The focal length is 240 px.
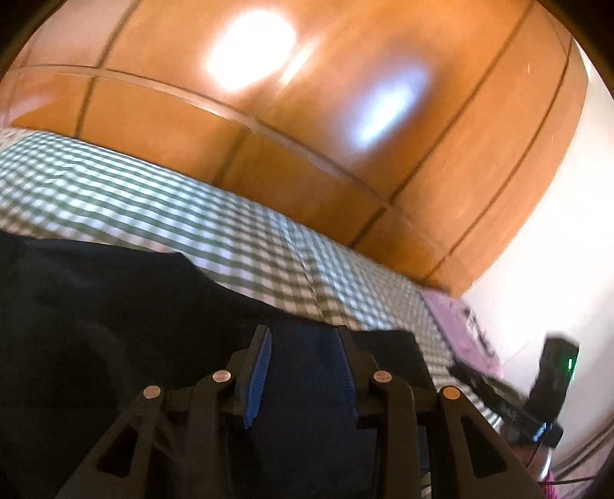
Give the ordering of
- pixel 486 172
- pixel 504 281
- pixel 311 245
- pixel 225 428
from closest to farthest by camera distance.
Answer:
pixel 225 428
pixel 311 245
pixel 486 172
pixel 504 281

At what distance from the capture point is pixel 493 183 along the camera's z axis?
1.847ft

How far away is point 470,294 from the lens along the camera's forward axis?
91.5 centimetres

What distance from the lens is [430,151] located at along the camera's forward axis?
0.475 m

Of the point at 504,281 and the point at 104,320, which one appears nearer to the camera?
the point at 104,320

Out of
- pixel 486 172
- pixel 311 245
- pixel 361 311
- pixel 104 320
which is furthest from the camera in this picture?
pixel 486 172

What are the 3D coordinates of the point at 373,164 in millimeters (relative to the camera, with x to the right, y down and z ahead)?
(162, -229, 483)

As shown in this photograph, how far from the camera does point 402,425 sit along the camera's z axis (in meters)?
0.052

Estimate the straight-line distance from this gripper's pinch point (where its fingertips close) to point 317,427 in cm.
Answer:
10.8

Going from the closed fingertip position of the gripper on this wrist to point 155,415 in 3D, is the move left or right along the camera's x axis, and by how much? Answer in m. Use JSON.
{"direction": "left", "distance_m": 0.048}

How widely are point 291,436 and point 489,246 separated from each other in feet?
3.391

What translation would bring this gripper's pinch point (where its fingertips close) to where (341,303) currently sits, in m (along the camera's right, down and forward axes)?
(0.061, 0.023, 0.231)

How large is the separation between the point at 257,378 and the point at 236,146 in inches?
17.27

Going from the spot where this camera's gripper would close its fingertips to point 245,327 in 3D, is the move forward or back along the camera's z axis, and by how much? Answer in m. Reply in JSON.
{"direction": "forward", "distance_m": 0.077}

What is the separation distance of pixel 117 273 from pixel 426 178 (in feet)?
2.140

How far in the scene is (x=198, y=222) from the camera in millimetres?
306

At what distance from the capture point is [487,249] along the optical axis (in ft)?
2.550

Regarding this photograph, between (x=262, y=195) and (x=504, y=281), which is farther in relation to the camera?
(x=504, y=281)

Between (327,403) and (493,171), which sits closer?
(327,403)

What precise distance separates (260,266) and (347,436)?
230 mm

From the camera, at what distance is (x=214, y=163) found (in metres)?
0.419

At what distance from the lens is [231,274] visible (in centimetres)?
26.7

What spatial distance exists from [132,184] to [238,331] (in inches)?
11.02

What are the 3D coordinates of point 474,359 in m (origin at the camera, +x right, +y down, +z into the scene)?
(0.449, 0.244, 0.460)

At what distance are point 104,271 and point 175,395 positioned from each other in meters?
0.165

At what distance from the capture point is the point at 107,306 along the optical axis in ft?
0.469

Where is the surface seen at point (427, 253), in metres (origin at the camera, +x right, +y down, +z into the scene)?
(0.417, -0.040, 0.710)
